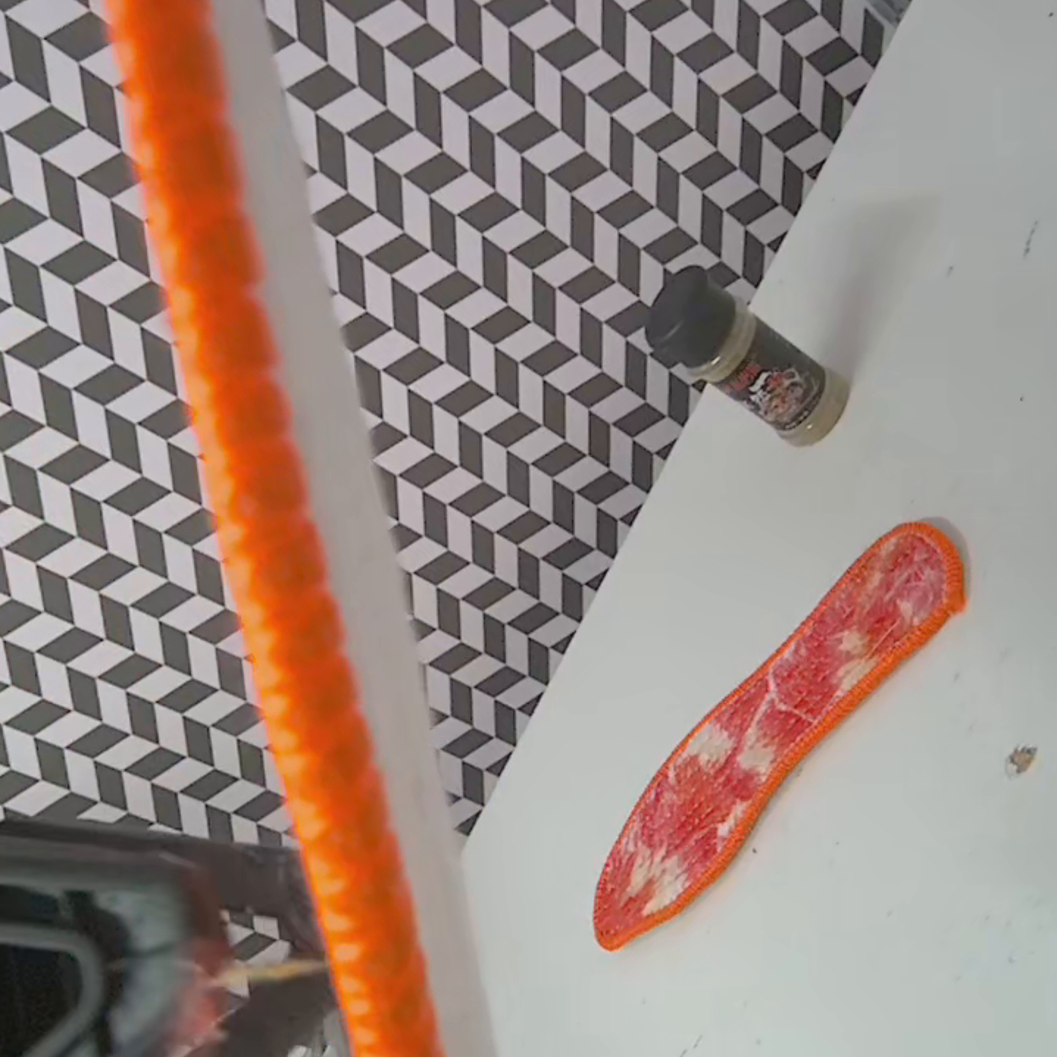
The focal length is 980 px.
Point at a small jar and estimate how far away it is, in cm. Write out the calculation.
Pixel: (712, 337)
Edge pixels: (658, 296), (839, 417)
Apparent size = √((839 - 658)² + (417 - 296)²) = 218 px
Physical size ≈ 10.8 cm
Depth = focal length · physical size / apparent size = 980 · 10.8 / 218 = 48.6 cm
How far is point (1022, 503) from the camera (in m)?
0.381
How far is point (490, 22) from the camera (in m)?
0.555
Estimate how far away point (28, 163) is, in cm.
50.5
